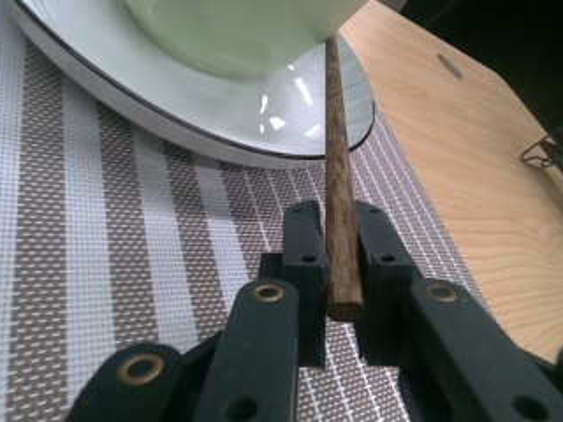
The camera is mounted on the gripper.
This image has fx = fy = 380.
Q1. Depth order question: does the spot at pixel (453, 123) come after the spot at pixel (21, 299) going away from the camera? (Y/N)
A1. Y.

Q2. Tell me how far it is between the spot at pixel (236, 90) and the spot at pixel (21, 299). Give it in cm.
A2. 12.6

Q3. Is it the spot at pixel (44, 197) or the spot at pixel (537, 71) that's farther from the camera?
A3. spot at pixel (537, 71)

